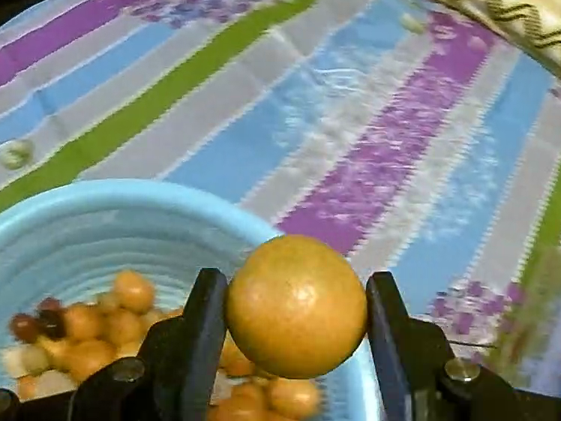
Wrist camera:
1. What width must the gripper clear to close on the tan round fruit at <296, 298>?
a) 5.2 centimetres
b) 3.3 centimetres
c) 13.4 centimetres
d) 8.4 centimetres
b) 3.3 centimetres
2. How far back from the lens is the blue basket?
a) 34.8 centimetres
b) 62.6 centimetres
a) 34.8 centimetres
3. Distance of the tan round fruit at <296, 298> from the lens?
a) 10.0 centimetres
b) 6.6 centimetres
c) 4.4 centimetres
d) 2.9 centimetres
a) 10.0 centimetres
